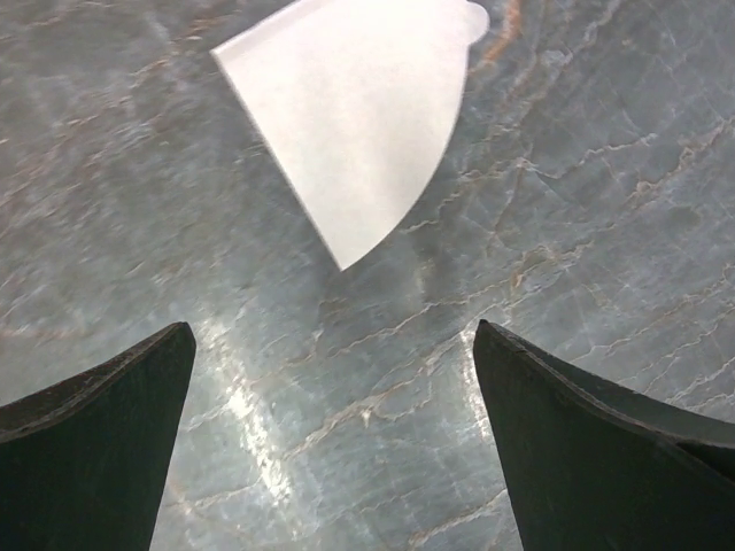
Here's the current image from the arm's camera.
Question: Determine whether the spot at pixel [0, 184] is located at a distance greater than 10 cm from the camera. Yes or no?
Answer: yes

Question: Roughly how far is the spot at pixel [480, 459] from the spot at pixel [18, 99] in the actual scene? Round it.
Answer: about 28 cm

Question: Let me know the depth of the spot at pixel [393, 226]. Round it.
Answer: about 23 cm

Question: Work out how far the spot at pixel [193, 271] is from the camera's viewpoint. Round it.
Answer: about 23 cm

Question: How far would I have to move to get from the spot at pixel [679, 367] to the spot at pixel [193, 271] in a straight line? Round it.
Answer: about 23 cm

